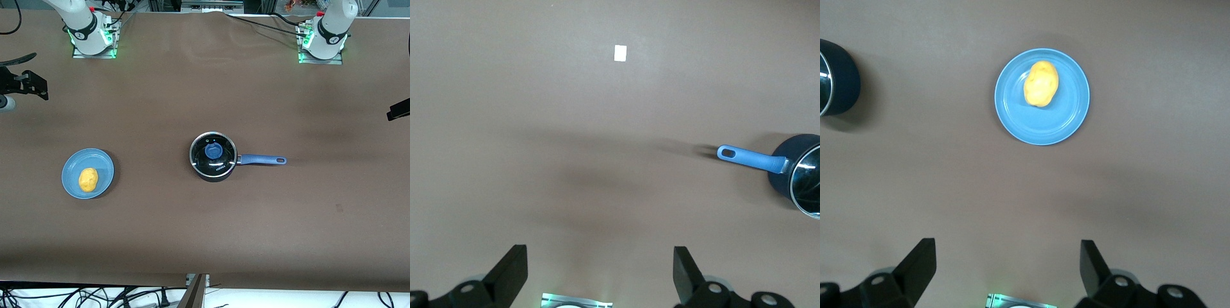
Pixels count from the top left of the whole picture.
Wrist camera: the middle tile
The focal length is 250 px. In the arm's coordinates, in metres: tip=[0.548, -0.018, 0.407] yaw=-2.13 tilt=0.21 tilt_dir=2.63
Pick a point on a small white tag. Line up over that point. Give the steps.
Small white tag: at (620, 54)
Going straight down, the gripper lands at: (610, 129)
Error right in the picture ≈ 0.027 m
Error up in the picture ≈ 0.159 m
Picture right, in the arm's axes = (cos(yaw), sin(yaw)) = (cos(-2.13), sin(-2.13)) = (-0.531, -0.848)
Picture up, in the arm's axes = (-sin(yaw), cos(yaw)) = (0.848, -0.531)
Move = error right * picture right + error up * picture up = 0.027 * (-0.531, -0.848) + 0.159 * (0.848, -0.531) = (0.120, -0.107) m
Goal = tip + move = (0.548, -0.018) + (0.120, -0.107) = (0.668, -0.125) m
Distance to move = sqrt(0.120^2 + (-0.107)^2) = 0.161 m
Lined up to begin with (within 0.02 m)? 0.161 >= 0.02, so no
